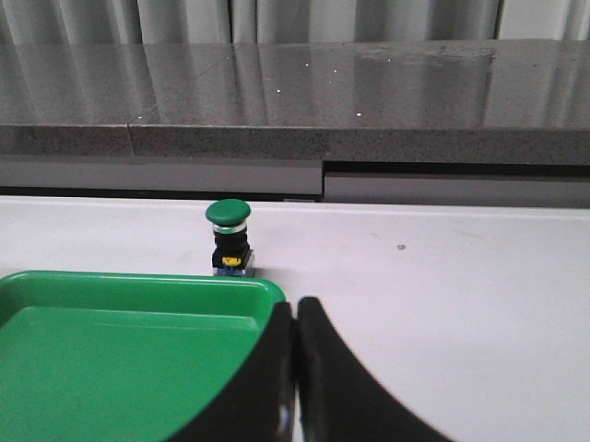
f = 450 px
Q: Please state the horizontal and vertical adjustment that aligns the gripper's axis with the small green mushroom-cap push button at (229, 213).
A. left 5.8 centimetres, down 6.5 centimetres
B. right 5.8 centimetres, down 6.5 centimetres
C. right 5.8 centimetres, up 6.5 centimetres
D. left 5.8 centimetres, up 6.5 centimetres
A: A. left 5.8 centimetres, down 6.5 centimetres
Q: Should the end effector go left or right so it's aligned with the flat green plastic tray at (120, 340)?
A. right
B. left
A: B. left
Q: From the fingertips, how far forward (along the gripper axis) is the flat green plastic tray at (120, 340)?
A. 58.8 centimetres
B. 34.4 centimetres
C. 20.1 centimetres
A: C. 20.1 centimetres
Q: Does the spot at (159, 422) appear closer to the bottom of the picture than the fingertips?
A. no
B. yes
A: B. yes
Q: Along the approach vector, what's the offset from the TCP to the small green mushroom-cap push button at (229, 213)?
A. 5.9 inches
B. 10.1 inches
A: B. 10.1 inches
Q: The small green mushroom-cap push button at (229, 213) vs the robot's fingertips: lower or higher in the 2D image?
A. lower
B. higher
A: B. higher
